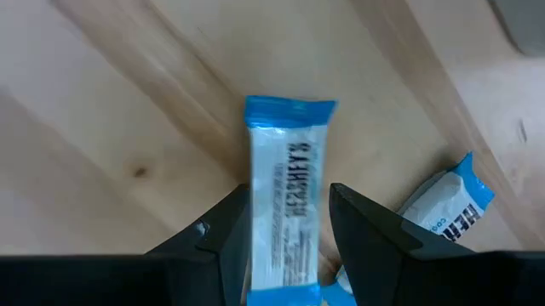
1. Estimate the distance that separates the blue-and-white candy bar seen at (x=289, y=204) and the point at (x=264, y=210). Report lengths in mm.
10
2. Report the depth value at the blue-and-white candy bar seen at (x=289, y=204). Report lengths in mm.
108
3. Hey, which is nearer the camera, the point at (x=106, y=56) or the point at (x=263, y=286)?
point at (x=106, y=56)
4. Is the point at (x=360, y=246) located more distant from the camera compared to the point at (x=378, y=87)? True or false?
false
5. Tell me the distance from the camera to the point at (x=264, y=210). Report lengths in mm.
107
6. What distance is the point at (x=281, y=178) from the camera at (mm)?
105
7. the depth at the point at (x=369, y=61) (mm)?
110
